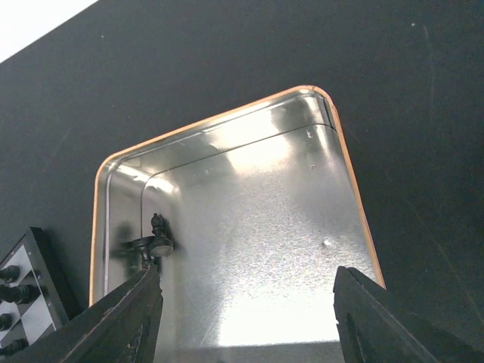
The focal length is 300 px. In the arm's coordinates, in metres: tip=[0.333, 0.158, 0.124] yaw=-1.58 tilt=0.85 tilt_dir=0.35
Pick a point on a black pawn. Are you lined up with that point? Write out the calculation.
Black pawn: at (10, 272)
Going straight down, the gripper lands at: (311, 284)
Offset right in the picture: about -0.290 m
Offset up in the picture: about 0.009 m
Picture right, in the arm's axes = (cos(yaw), sin(yaw)) = (cos(-1.58), sin(-1.58)) = (-0.009, -1.000)
Picture up, in the arm's axes = (-sin(yaw), cos(yaw)) = (1.000, -0.009)
Move = offset right * picture right + offset up * picture up = -0.290 * (-0.009, -1.000) + 0.009 * (1.000, -0.009) = (0.012, 0.290) m
Goal = tip + move = (0.333, 0.158) + (0.012, 0.290) = (0.345, 0.448) m
Length of the move = sqrt(0.012^2 + 0.290^2) = 0.290 m
Lined up (within 0.02 m)? 0.290 >= 0.02, so no
